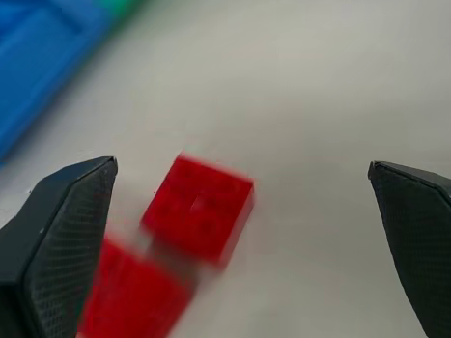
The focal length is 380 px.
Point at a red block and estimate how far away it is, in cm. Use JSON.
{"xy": [198, 211], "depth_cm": 14.5}
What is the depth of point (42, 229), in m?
0.064
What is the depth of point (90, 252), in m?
0.080
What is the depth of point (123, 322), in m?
0.129
